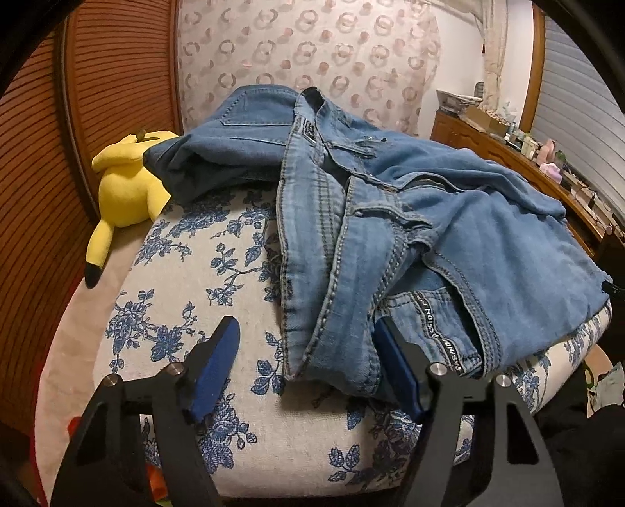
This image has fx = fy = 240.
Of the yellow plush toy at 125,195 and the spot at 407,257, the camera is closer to the spot at 407,257.
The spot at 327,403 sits 9.7 cm from the camera.
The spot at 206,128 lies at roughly 22.3 cm from the camera.
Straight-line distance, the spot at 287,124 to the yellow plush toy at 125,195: 38.5 cm.
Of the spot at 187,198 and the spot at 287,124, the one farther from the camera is the spot at 287,124.
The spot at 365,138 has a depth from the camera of 26.4 cm.
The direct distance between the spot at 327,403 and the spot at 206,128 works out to 27.5 cm.
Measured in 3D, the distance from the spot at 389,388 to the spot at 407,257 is 6.7 cm.
